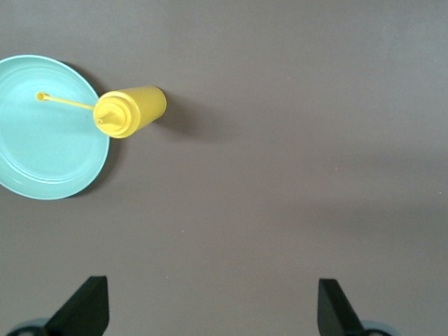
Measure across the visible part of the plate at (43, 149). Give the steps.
True span ≈ 19.9 cm
Opposite edges: (16, 55), (54, 199)
Span in the image = √((54 - 16)² + (199 - 55)²) = 149 px
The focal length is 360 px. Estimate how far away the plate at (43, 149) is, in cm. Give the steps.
Depth = focal length × true span / span in the image = 360 × 19.9 / 149 = 48.1 cm
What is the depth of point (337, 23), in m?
0.467
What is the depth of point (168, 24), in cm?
47.2
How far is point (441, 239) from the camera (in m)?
0.531
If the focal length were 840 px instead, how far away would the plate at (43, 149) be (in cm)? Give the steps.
Depth = focal length × true span / span in the image = 840 × 19.9 / 149 = 112.2 cm
